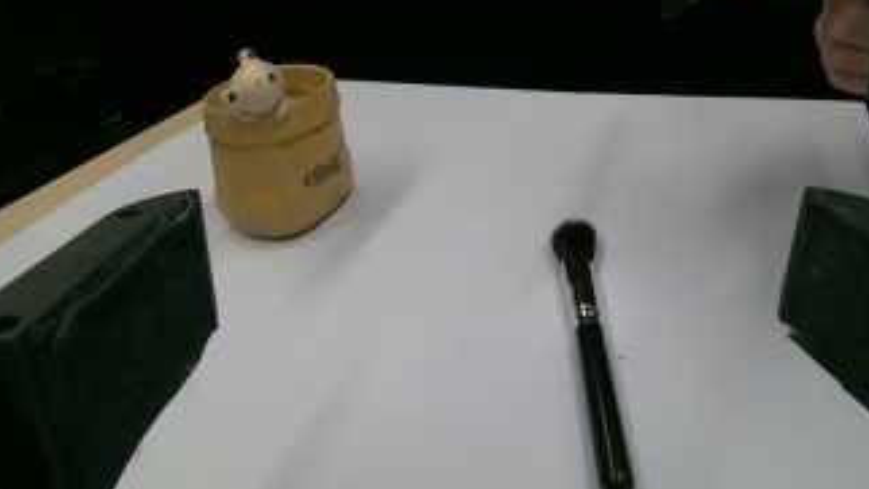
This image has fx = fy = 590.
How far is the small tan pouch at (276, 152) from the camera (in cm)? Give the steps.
Real span ≈ 7.4 cm
Opposite edges: (215, 164), (345, 139)
Span in pixels = sqrt((345 - 215)^2 + (164 - 139)^2) = 132 px
Depth = focal length * real span / span in pixels = 590 * 7.4 / 132 = 33.1 cm
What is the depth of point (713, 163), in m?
0.371
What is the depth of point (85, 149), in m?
1.101
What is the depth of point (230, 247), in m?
0.343
